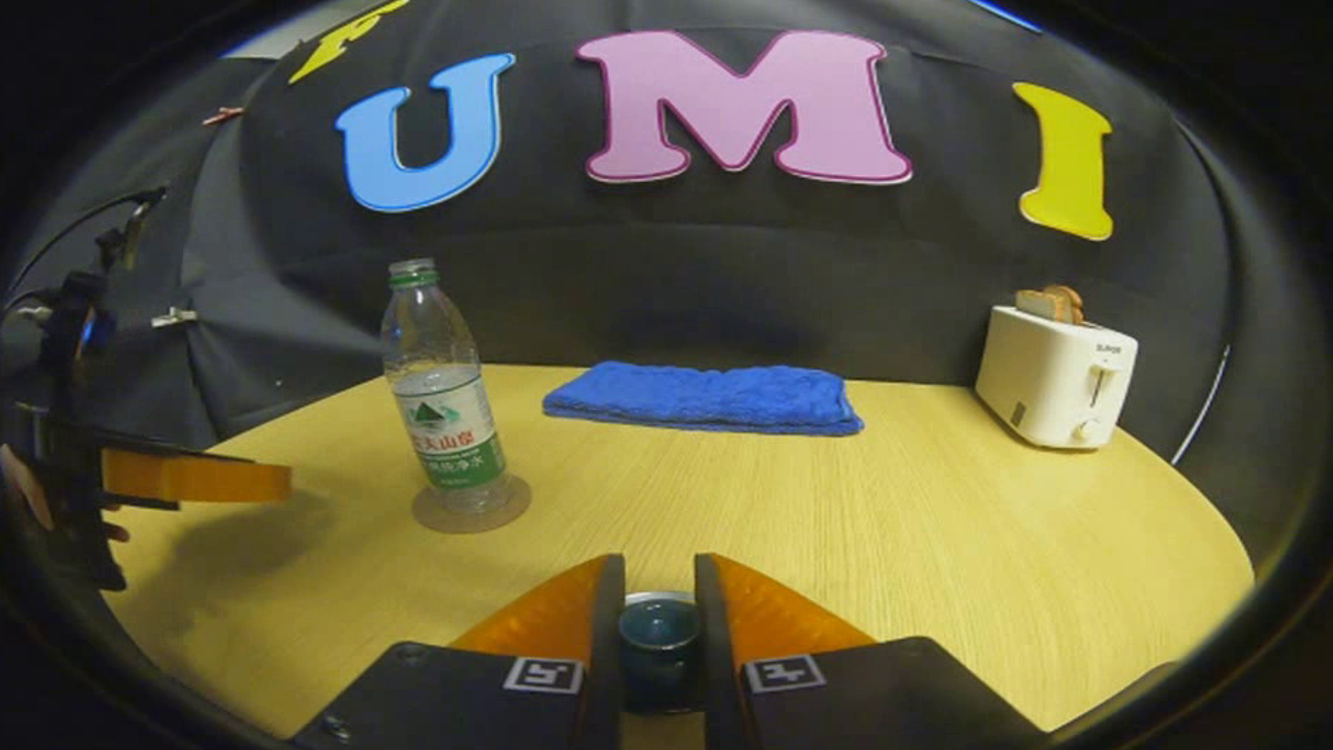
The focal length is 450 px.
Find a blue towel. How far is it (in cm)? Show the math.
Position in the image: (761, 399)
Edges: (552, 392), (848, 402)
Size in the image = sqrt((848 - 552)^2 + (402 - 392)^2) = 296 px
Physical size: about 36.4 cm
Distance from the camera = focal length * physical size / size in the image = 450 * 36.4 / 296 = 55.3 cm
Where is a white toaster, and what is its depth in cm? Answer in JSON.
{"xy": [1035, 361], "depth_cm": 36.3}
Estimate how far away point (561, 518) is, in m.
0.33
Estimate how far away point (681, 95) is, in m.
0.43
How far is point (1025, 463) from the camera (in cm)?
34.8
